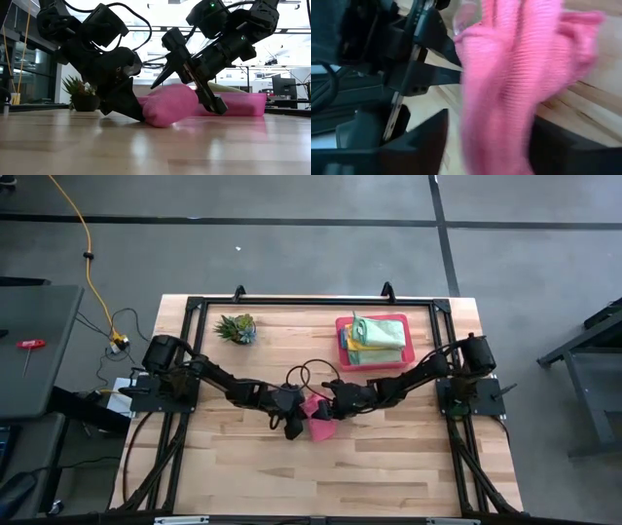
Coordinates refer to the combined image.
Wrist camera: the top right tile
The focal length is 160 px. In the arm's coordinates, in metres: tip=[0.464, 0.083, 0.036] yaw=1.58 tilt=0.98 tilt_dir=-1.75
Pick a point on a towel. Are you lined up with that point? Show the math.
Towel: pixel (515, 87)
Going straight down, the gripper lands at: (519, 105)
Error right in the image ≈ 0.023 m (measured in the arm's xy plane; from this camera angle, the point appears left of the landing spot)
Error up in the image ≈ 0.022 m
Image right, in the arm's axes = (cos(yaw), sin(yaw)) = (cos(1.58), sin(1.58)) = (-0.009, 1.000)
Image up, in the arm's axes = (-sin(yaw), cos(yaw)) = (-1.000, -0.009)
Move = error right * image right + error up * image up = 0.023 * (-0.009, 1.000) + 0.022 * (-1.000, -0.009) = (-0.022, 0.023) m
Target = tip + move = (0.464, 0.083) + (-0.022, 0.023) = (0.442, 0.106) m
Length of the move = sqrt((-0.022)^2 + 0.023^2) = 0.032 m
Lined up (within 0.02 m)? 0.032 >= 0.02, so no
